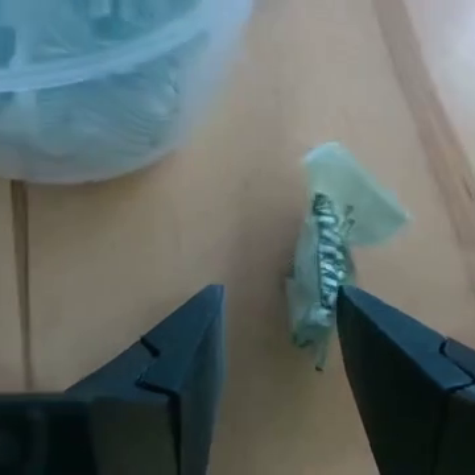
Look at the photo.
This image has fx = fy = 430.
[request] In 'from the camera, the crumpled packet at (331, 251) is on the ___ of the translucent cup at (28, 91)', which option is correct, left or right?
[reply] Right.
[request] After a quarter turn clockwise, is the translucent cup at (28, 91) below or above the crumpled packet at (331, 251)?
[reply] Above.
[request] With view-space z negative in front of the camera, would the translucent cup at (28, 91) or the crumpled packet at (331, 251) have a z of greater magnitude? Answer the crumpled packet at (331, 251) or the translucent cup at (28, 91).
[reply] The crumpled packet.
